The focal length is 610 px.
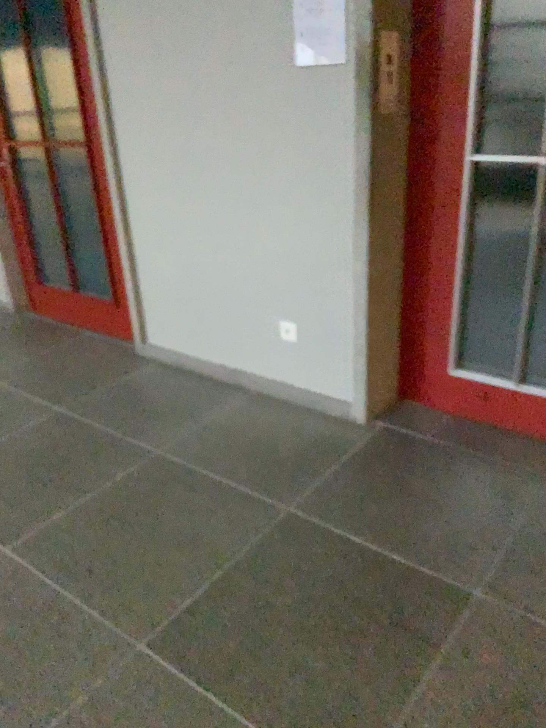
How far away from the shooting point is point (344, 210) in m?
2.36

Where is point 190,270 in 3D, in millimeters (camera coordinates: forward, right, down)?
(3029, -401, -424)

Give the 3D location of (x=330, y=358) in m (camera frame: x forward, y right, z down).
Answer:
(2.68, 0.25, 0.01)

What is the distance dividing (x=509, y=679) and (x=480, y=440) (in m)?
1.12

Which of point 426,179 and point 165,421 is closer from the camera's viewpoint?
point 426,179

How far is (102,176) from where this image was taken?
318cm

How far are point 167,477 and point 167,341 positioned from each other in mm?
1118

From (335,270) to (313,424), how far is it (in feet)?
2.24

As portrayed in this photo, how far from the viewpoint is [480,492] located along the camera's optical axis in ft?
7.19

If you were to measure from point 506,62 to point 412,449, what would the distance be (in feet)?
4.75

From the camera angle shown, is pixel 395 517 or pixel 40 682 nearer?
pixel 40 682

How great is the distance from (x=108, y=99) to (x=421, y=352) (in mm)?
1909

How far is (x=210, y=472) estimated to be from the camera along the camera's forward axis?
2.40 meters

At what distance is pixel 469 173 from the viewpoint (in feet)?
7.45

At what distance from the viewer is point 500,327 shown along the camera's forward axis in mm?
2408

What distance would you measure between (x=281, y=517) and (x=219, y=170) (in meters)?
1.51

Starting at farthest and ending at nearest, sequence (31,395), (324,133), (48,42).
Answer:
(48,42), (31,395), (324,133)

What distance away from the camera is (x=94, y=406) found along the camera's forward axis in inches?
115

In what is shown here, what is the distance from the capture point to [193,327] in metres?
3.17

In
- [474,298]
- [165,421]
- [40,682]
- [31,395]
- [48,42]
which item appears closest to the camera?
[40,682]

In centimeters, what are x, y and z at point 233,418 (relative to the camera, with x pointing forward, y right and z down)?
(278, -17, 28)

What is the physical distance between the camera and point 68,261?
378cm

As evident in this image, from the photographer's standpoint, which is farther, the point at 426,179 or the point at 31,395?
the point at 31,395
